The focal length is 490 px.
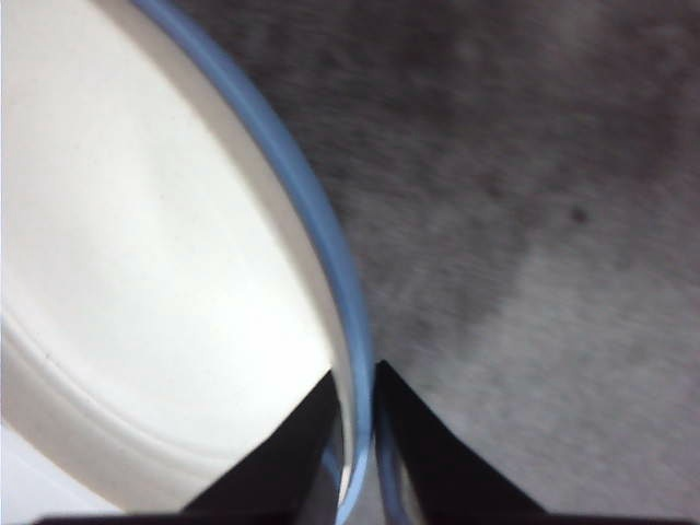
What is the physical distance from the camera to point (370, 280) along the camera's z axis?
7.22 inches

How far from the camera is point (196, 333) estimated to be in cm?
17.3

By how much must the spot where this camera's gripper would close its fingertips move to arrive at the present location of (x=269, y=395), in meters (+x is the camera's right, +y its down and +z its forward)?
(-0.032, 0.017, 0.046)

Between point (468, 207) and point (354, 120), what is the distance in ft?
0.152

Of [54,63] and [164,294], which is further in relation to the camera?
[164,294]

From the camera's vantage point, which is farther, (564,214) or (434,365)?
(434,365)

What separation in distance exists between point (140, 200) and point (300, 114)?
0.195ft

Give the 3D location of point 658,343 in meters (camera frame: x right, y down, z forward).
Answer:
(0.089, 0.025, 0.146)

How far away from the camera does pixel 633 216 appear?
0.137 metres

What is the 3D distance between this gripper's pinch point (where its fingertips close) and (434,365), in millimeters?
67

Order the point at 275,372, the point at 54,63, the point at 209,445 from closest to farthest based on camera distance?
1. the point at 54,63
2. the point at 275,372
3. the point at 209,445

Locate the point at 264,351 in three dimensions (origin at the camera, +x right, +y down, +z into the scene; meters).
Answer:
(-0.031, 0.030, 0.163)

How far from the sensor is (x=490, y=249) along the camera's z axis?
0.158 metres

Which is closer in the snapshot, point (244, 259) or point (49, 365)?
point (244, 259)

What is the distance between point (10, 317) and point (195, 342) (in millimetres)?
93

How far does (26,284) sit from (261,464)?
0.165 metres

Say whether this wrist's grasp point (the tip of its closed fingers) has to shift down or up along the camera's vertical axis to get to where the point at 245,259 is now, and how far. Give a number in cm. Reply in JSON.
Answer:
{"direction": "up", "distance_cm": 3.0}

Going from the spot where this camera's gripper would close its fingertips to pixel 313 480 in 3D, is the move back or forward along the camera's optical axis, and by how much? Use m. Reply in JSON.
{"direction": "back", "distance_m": 0.047}

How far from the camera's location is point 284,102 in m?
0.171

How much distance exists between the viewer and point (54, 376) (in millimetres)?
213

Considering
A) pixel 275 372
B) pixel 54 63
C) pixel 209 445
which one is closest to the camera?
pixel 54 63

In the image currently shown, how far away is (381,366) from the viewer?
0.386 ft

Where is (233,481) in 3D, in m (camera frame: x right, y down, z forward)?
(-0.019, 0.033, 0.073)

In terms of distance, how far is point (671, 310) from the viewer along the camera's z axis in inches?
5.57

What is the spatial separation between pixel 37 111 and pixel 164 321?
0.077m

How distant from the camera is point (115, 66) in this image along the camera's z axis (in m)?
0.129

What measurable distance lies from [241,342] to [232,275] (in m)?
0.026
